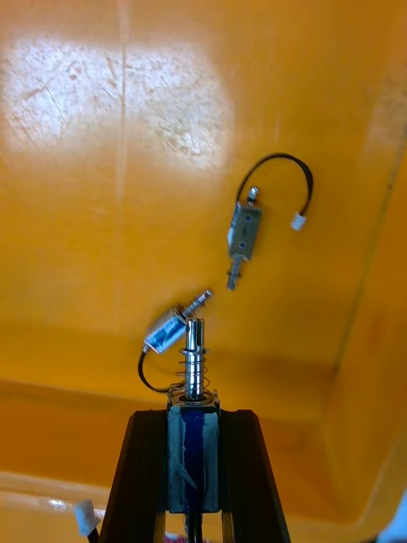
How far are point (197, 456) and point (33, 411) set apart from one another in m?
0.190

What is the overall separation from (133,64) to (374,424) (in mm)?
229

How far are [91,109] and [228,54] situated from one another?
78mm

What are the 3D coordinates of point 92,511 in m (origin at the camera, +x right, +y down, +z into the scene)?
(-0.061, 0.147, 0.196)

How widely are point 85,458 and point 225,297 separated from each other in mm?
132

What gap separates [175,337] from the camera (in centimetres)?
21.1

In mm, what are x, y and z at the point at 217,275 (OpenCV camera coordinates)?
(14, 7, 207)

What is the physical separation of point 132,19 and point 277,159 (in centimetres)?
10.2

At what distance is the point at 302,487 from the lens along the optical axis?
0.653 ft

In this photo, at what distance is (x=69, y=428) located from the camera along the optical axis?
222mm

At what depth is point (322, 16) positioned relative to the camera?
159 millimetres

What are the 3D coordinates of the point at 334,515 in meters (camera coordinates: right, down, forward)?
(0.078, 0.142, 0.186)

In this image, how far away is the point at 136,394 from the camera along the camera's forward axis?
24.4 cm

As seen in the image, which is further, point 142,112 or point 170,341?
point 170,341

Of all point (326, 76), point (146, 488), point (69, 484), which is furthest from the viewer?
point (69, 484)

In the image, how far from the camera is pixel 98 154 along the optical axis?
0.189 meters

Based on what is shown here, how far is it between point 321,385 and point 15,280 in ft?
0.719

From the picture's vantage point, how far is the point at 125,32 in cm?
16.8

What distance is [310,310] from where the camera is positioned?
0.210m

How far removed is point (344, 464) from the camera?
20.0 centimetres

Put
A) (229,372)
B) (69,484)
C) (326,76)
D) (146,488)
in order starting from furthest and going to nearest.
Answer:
1. (229,372)
2. (69,484)
3. (326,76)
4. (146,488)

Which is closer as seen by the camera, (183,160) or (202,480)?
(202,480)

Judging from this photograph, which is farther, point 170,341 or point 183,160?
point 170,341
